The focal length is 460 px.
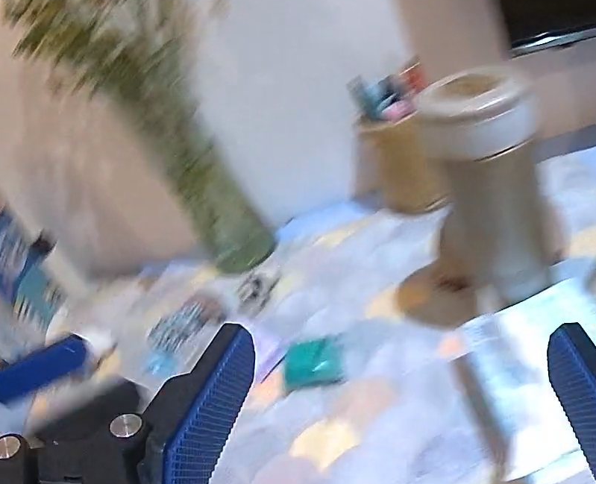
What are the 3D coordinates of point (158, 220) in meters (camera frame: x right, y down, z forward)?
(-0.219, -0.030, 0.696)

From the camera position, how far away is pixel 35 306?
0.708 m

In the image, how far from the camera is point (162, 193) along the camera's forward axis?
2.183ft

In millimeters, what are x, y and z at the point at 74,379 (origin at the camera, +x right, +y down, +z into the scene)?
(-316, 189, 566)

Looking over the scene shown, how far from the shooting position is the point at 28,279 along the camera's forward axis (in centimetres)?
70.7

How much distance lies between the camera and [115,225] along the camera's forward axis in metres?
0.714

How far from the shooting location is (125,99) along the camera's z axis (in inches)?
19.55

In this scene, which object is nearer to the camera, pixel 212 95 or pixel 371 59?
pixel 371 59

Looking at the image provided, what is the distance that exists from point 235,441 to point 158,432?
0.335 metres

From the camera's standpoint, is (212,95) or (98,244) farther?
(98,244)

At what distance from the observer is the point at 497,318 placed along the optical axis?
11.40 inches

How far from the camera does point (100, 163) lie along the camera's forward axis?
2.128 feet

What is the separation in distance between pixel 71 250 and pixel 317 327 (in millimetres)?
536

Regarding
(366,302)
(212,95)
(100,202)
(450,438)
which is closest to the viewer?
(450,438)

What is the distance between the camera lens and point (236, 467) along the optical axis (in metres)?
0.360

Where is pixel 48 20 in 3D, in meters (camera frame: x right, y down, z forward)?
(-0.304, -0.240, 0.432)

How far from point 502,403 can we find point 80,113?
63.4cm

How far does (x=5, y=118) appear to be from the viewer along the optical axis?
623mm

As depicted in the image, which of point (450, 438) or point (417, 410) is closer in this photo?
point (450, 438)

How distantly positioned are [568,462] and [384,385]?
0.182 m

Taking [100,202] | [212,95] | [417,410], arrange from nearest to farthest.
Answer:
[417,410]
[212,95]
[100,202]

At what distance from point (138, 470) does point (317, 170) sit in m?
0.555

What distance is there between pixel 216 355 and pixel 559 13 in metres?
0.434
